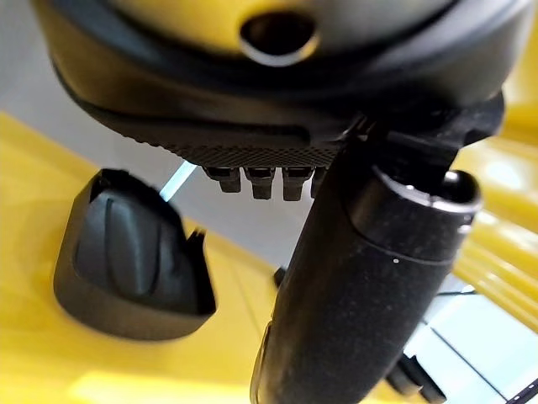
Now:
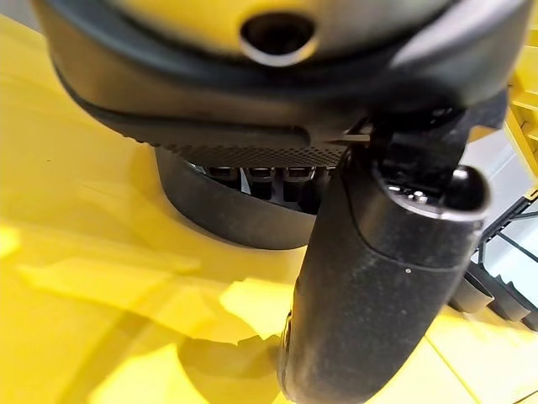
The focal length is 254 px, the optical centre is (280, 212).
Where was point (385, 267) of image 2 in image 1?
on the gripper
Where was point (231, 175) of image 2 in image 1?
on the gripper
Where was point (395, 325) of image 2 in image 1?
on the gripper
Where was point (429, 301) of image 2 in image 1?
on the gripper
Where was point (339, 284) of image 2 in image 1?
on the gripper
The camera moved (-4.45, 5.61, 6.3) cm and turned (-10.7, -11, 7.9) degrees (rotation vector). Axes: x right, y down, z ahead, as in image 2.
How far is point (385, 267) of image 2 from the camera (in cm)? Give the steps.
Same point in image 1: it moves with the camera, so can't triangulate
Depth by eye: about 6.8 cm
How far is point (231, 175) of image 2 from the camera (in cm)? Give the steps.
Same point in image 1: it moves with the camera, so can't triangulate
Depth by eye: about 12.8 cm
